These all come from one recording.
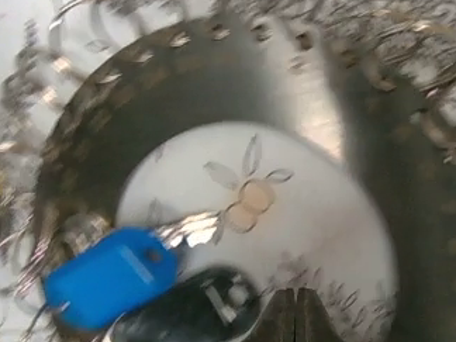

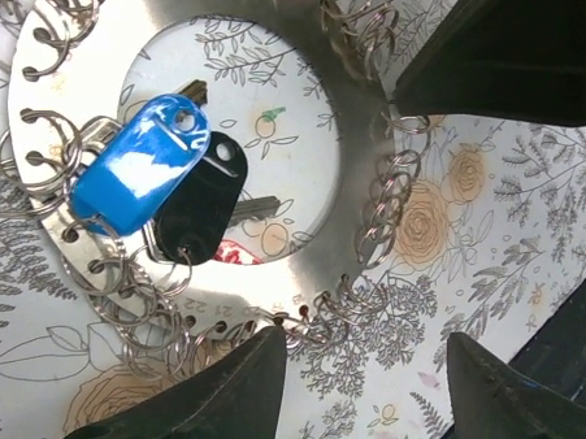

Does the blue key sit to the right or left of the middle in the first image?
left

